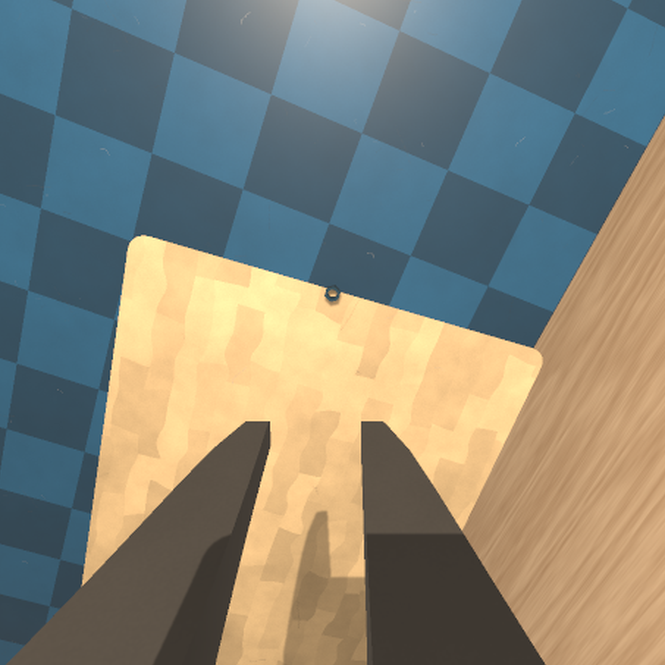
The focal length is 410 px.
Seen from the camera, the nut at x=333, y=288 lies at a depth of 275 millimeters.
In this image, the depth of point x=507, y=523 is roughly 818 millimeters.
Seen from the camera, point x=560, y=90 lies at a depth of 230 millimeters.
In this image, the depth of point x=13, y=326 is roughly 301 millimeters.
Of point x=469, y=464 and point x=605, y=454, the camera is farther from point x=605, y=454.
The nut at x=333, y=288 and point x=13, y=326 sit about 225 millimeters from each other.
